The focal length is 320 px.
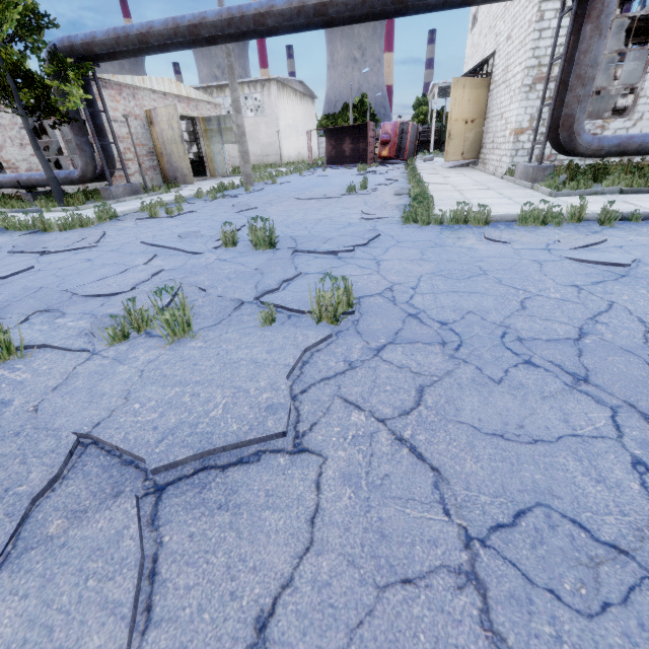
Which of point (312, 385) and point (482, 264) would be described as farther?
point (482, 264)

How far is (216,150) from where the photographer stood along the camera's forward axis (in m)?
23.5

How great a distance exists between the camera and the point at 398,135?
94.4 feet

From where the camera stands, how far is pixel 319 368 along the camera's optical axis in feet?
7.66

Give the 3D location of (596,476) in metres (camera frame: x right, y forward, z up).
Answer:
(1.24, 1.48, -0.69)

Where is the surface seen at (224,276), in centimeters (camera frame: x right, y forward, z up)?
(-127, 414, 61)

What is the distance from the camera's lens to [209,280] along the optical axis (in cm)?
400

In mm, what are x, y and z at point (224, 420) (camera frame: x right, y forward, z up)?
(-552, 1795, -530)

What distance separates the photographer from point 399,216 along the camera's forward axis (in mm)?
7086

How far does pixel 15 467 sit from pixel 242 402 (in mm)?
1140

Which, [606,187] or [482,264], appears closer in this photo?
[482,264]

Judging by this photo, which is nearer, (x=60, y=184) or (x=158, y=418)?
(x=158, y=418)

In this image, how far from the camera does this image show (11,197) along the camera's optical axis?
1619 cm

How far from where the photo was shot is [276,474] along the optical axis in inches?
62.5

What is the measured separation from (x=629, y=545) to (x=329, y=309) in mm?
2215

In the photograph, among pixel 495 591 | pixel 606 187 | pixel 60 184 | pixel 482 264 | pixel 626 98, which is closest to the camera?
pixel 495 591

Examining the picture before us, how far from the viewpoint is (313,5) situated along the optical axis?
918 centimetres

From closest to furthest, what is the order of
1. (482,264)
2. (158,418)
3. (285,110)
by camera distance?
(158,418) < (482,264) < (285,110)

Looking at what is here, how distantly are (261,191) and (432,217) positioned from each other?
982 centimetres

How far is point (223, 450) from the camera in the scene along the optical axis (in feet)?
5.34

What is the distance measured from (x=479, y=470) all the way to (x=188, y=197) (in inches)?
552

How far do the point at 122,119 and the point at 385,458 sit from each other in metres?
21.6

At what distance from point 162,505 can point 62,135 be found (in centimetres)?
2181
